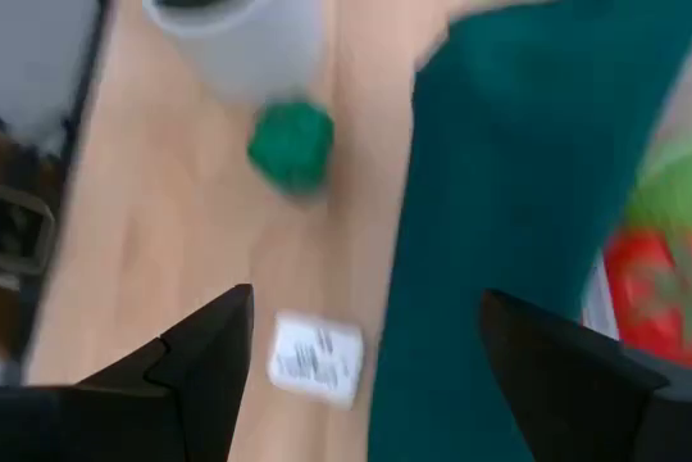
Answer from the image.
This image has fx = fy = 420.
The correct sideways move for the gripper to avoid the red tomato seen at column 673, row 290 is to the left.
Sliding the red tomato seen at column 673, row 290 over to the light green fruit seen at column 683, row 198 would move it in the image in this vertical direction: up.
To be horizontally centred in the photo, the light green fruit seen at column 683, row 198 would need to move left.
